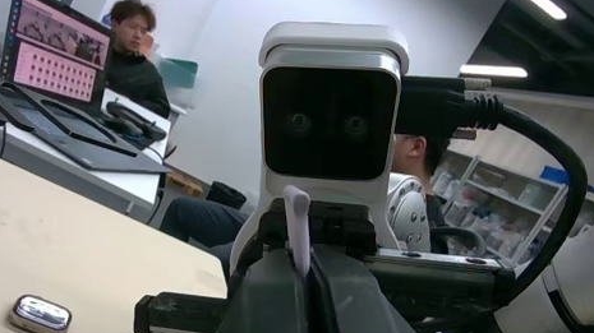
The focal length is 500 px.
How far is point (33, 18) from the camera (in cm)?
99.2
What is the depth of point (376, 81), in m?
0.154
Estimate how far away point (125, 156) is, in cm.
106.3
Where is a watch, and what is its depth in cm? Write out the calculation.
Pixel: (41, 315)
Edges: (13, 306), (68, 328)
Apparent size = √((68 − 13)² + (328 − 306)²) = 59 px
Real size ≈ 4.1 cm
Depth = focal length × real size / apparent size = 500 × 4.1 / 59 = 34.7 cm
